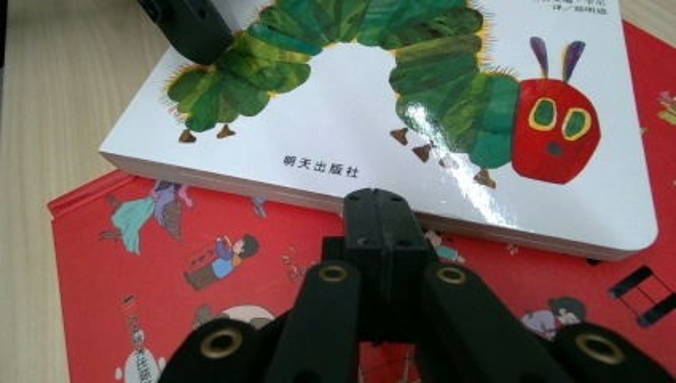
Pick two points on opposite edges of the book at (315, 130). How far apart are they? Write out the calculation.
Physical size ≈ 15.7 cm
Endpoints: (112, 130), (638, 130)
Size in the image = 638 - 112 = 526 px
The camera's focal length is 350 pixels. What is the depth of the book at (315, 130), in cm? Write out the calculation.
Distance = focal length × physical size / size in the image = 350 × 15.7 / 526 = 10.4 cm
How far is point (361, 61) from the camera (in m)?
0.120
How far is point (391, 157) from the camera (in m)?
0.097
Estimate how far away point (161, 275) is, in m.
0.115
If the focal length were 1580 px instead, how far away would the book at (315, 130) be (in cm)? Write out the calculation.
Distance = focal length × physical size / size in the image = 1580 × 15.7 / 526 = 47.2 cm
